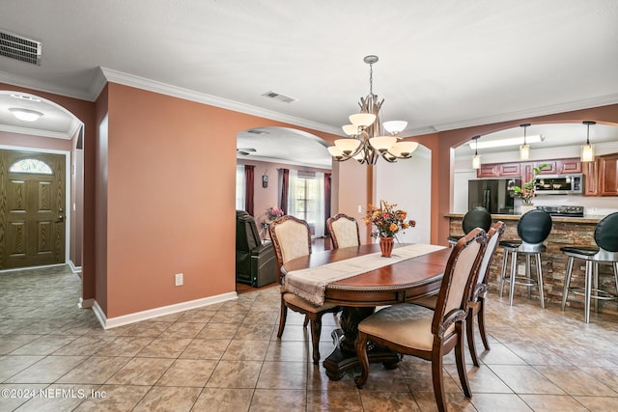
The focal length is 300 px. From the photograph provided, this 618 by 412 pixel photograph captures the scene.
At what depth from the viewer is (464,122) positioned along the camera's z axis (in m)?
4.36

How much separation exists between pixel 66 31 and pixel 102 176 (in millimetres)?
1328

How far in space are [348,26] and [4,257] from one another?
642cm

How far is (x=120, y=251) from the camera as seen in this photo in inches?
114

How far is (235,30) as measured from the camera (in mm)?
2123

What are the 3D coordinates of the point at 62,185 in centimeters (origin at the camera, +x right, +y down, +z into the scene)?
(-450, -37, 547)

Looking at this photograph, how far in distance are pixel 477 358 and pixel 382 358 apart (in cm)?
74

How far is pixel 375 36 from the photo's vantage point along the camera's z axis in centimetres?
216

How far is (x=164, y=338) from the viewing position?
265cm

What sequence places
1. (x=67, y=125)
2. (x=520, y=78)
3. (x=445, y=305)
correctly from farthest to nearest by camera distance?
(x=67, y=125)
(x=520, y=78)
(x=445, y=305)

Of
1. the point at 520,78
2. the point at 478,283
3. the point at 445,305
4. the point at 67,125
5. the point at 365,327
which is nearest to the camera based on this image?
the point at 445,305

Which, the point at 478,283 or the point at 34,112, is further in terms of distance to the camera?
the point at 34,112

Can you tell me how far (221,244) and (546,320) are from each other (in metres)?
3.62

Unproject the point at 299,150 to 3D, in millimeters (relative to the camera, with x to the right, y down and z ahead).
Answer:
(-213, -1301, 6961)

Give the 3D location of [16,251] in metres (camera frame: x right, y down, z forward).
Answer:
(-4.96, 0.77, 5.09)

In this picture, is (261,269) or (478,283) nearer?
(478,283)

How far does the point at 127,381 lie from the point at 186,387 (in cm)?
42

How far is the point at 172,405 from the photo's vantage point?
1.77 metres

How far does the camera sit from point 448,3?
1.81m

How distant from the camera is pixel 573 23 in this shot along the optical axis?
2.00m

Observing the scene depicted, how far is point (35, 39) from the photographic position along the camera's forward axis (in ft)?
7.38

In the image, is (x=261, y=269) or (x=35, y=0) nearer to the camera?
(x=35, y=0)

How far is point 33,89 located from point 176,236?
206 cm
